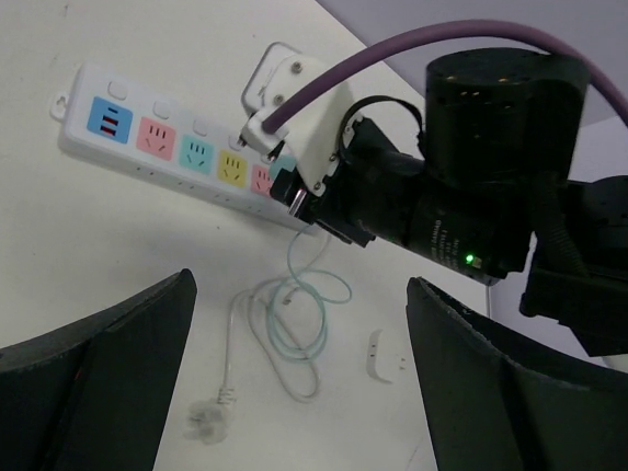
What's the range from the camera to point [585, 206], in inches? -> ~8 in
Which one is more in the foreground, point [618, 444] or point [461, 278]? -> Point [618, 444]
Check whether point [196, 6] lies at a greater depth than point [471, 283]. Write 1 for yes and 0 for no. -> 0
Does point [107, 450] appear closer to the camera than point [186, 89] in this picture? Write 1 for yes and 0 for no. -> 1
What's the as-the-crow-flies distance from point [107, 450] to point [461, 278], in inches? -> ~30 in
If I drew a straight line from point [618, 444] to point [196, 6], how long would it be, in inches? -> ~22 in
